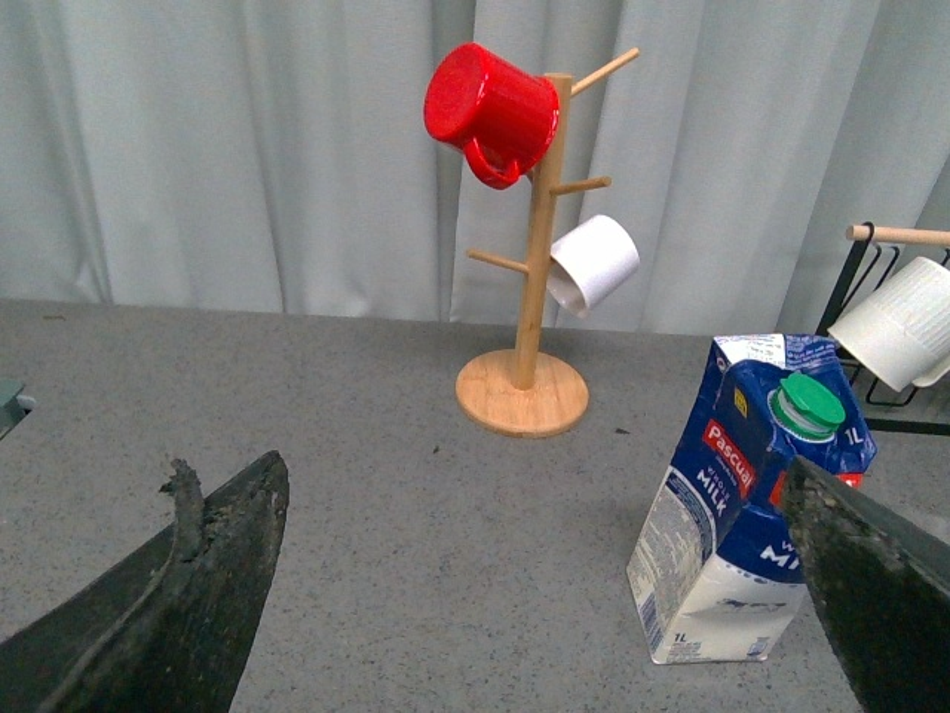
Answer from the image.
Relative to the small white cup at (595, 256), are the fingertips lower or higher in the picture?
The fingertips are lower in the picture.
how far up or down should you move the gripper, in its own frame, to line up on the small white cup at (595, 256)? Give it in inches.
In the gripper frame, the vertical correction needed to align with the small white cup at (595, 256) is 4.0 inches down.
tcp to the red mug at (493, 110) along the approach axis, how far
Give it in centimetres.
Looking down the gripper's axis, the fingertips are behind the red mug at (493, 110) by 33.0 centimetres.
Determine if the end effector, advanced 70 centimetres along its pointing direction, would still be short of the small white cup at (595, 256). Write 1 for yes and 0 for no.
0
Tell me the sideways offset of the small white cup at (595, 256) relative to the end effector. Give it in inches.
The sideways correction needed to align the end effector with the small white cup at (595, 256) is 3.7 inches right.
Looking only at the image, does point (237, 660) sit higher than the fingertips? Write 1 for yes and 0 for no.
0.
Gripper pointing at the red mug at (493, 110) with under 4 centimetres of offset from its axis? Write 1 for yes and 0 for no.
1
